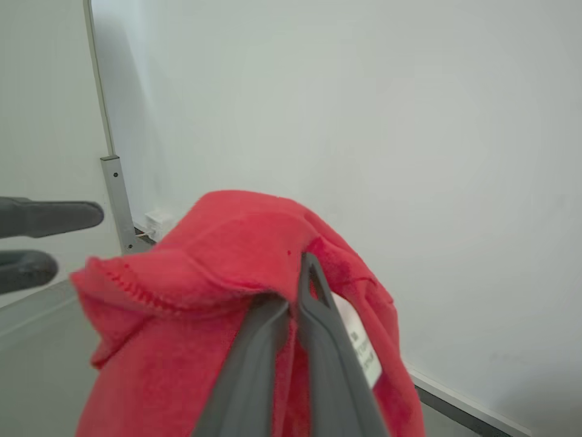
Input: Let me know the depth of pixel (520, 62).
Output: Depth: 37.4 cm.
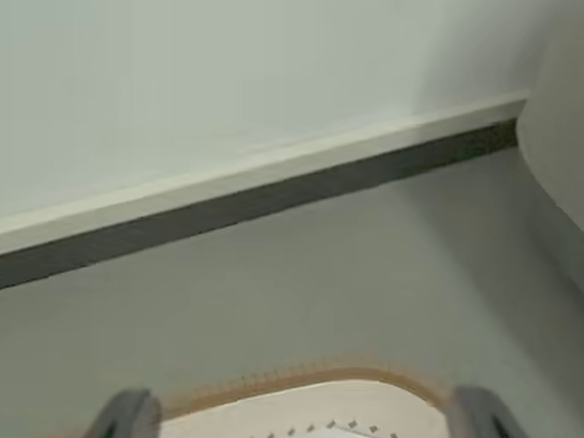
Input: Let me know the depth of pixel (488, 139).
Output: Depth: 77.4 cm.
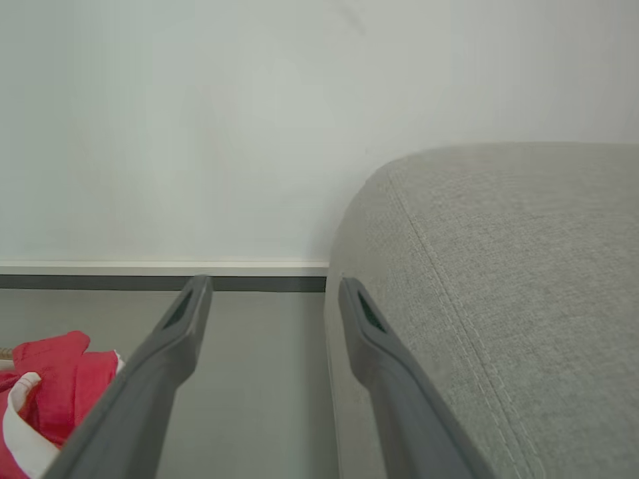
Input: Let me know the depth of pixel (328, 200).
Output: Depth: 51.9 cm.
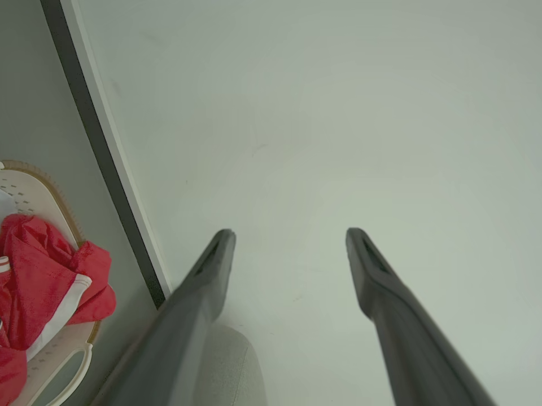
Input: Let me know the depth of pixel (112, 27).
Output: Depth: 50.8 cm.
